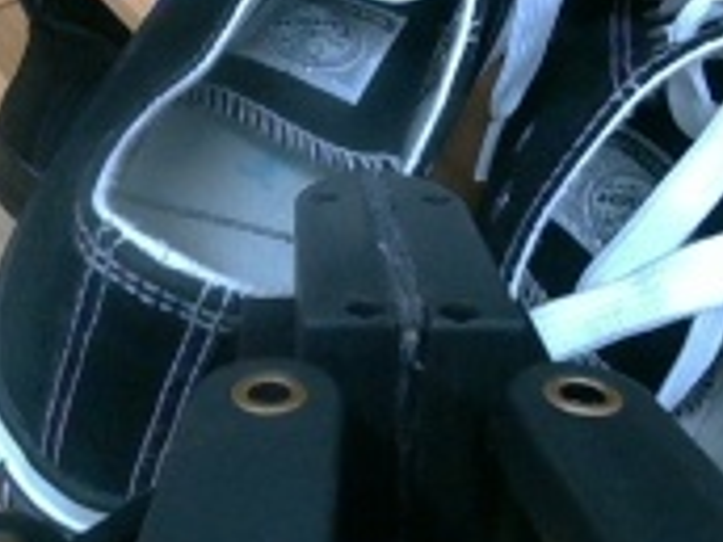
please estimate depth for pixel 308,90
It's 7.6 inches away.
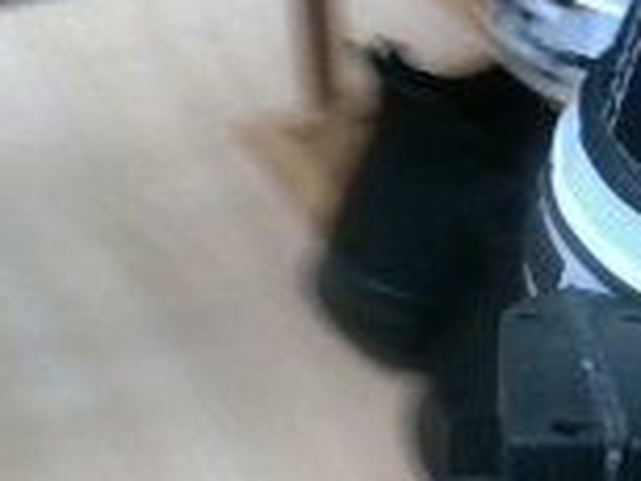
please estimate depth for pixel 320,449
It's 14.0 inches away.
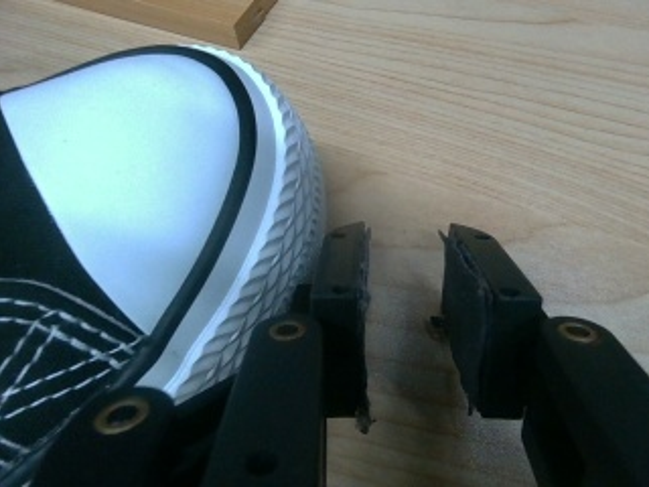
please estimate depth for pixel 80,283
It's 2.8 inches away.
